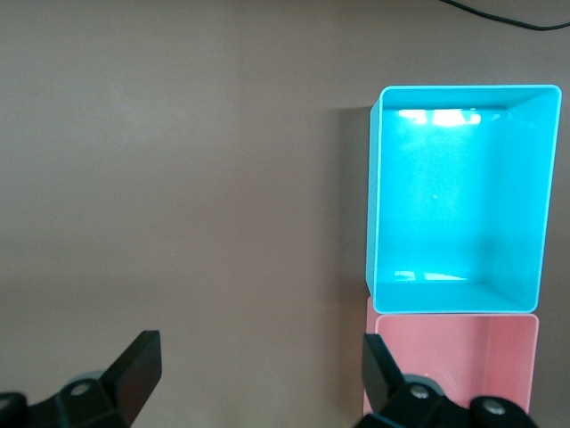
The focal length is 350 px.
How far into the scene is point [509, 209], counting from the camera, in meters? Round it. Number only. 0.55
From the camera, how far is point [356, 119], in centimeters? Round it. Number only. 56
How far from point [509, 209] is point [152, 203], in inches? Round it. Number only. 23
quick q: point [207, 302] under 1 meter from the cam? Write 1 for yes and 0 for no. 1
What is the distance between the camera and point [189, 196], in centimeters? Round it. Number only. 58
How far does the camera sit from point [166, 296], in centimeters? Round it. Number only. 61
